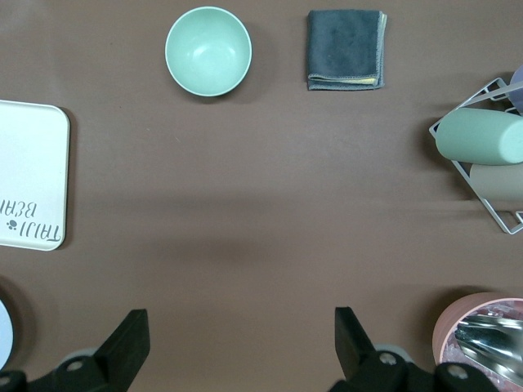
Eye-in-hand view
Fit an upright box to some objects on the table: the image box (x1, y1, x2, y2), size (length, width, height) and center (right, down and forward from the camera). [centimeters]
folded blue-gray cloth: [306, 10, 387, 91], [12.3, 12.1, 1.7], [13.7, -23.7, 51.4] cm
mint green bowl: [165, 7, 252, 96], [13.2, 12.8, 4.9], [-8.3, -23.0, 51.5] cm

